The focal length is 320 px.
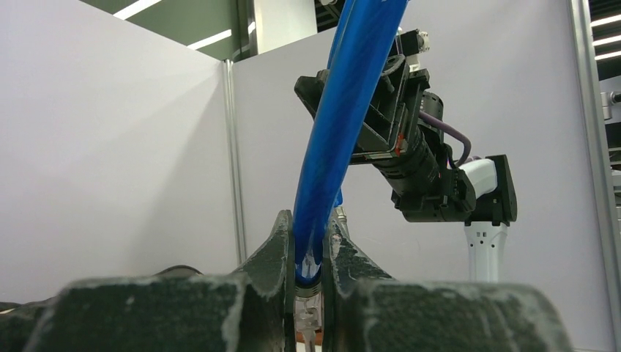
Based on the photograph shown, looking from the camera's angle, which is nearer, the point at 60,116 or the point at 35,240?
the point at 35,240

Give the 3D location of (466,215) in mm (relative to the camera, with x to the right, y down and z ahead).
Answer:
(180, 46, 375)

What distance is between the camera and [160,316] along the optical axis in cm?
3.2

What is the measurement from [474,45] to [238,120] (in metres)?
0.784

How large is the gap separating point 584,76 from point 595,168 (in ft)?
0.657

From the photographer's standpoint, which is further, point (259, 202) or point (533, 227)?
point (259, 202)

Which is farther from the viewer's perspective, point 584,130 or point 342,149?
point 584,130

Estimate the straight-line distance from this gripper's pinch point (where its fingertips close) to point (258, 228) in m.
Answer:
0.998

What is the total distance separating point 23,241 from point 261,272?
0.782 m

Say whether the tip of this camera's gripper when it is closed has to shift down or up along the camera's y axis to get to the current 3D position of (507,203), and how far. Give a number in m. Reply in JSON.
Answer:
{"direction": "down", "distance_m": 0.026}

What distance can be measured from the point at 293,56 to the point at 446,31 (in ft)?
1.562

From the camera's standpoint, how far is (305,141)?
1.037m

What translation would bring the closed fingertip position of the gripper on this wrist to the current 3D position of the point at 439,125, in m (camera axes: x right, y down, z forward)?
(0.137, -0.076, 0.197)

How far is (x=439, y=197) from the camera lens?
0.362m

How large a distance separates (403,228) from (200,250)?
0.623 m

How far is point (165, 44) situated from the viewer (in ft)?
3.136

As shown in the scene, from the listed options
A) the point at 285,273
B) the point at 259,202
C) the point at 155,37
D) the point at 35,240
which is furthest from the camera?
the point at 259,202

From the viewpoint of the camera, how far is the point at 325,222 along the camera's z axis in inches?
4.13

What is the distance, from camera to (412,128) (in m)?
0.274

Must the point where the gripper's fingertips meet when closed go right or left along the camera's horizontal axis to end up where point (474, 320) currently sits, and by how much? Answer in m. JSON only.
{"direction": "right", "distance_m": 0.018}

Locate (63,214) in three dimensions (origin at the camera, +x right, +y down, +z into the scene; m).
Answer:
(-0.548, 0.081, 0.680)

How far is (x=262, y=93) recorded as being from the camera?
110.9cm

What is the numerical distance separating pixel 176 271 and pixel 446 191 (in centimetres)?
74.5

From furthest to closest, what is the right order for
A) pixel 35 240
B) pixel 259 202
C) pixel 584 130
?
pixel 259 202, pixel 584 130, pixel 35 240

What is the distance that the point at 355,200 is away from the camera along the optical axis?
0.961 m

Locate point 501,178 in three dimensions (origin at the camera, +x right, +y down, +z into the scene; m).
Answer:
(0.315, 0.002, 0.531)

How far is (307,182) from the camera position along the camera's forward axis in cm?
9.7
